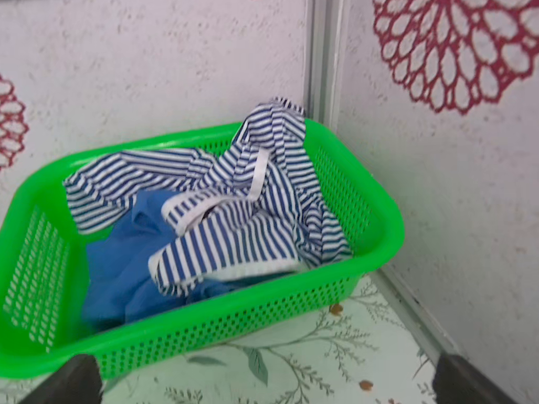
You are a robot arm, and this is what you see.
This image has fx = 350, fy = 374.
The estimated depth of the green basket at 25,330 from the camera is 11.8 inches.
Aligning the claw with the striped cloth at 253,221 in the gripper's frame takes 0.5 inches left and 4.6 inches down.
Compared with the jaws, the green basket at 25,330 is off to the left.
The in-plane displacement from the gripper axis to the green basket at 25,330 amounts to 8.1 inches left and 6.3 inches down.
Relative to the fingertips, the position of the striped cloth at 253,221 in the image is higher.
